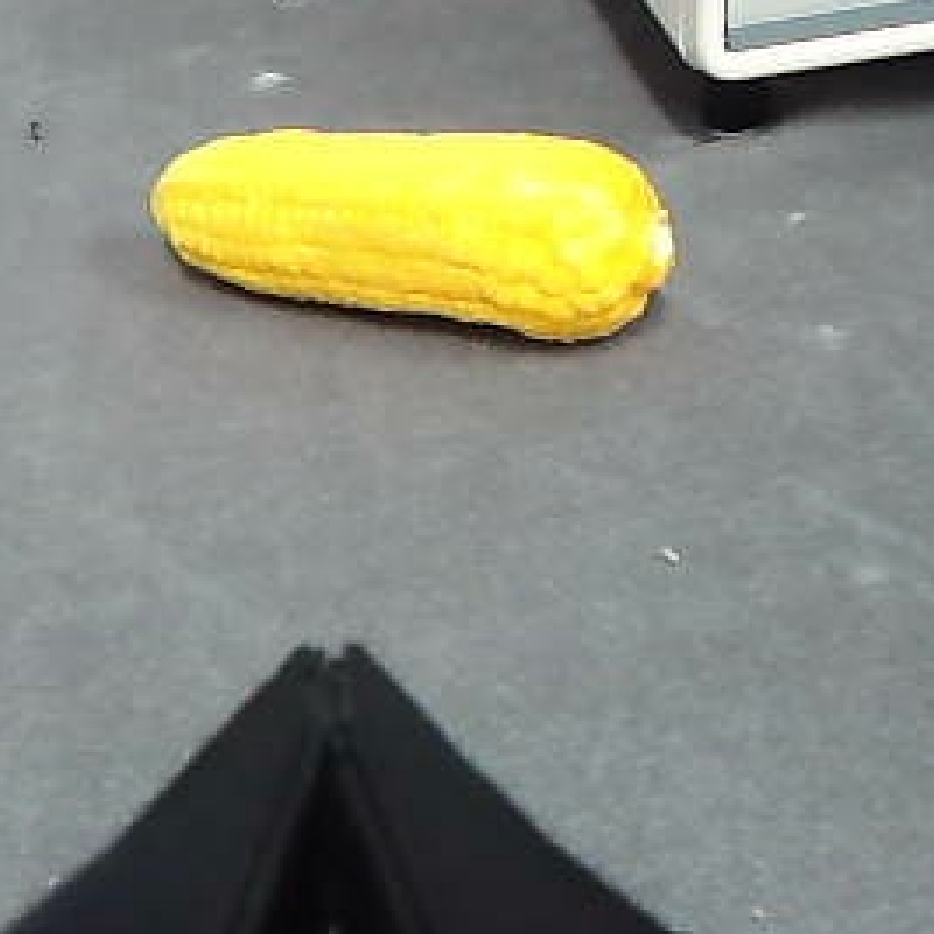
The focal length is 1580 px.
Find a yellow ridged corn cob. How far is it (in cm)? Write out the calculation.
Pixel: (536, 236)
Opposite edges: (402, 310), (424, 133)
Apparent size = sqrt((424 - 402)^2 + (310 - 133)^2) = 178 px
Real size ≈ 4.1 cm
Distance = focal length * real size / apparent size = 1580 * 4.1 / 178 = 36.4 cm
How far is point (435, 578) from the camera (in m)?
0.304
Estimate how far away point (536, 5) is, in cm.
53.5
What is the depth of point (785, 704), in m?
0.268
